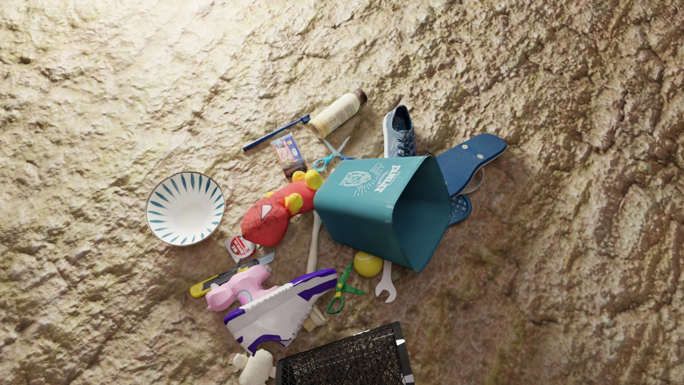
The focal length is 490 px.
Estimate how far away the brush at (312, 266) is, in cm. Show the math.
Edges: (318, 214), (310, 331)
True size across the view ≈ 26.0 cm
Apparent size = √((318 - 310)² + (331 - 214)²) = 117 px
Distance = focal length · true size / apparent size = 490 · 26.0 / 117 = 108.9 cm
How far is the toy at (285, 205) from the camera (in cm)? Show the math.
Edges: (248, 240), (319, 172)
True size across the view ≈ 22.1 cm
Apparent size = √((319 - 248)² + (240 - 172)²) = 98 px
Distance = focal length · true size / apparent size = 490 · 22.1 / 98 = 110.5 cm
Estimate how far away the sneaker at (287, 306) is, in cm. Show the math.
Edges: (228, 330), (337, 275)
True size across the view ≈ 24.5 cm
Apparent size = √((337 - 228)² + (330 - 275)²) = 122 px
Distance = focal length · true size / apparent size = 490 · 24.5 / 122 = 98.4 cm
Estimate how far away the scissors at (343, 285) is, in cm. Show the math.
Edges: (351, 262), (327, 313)
True size across the view ≈ 12.5 cm
Apparent size = √((351 - 327)² + (313 - 262)²) = 56 px
Distance = focal length · true size / apparent size = 490 · 12.5 / 56 = 109.4 cm
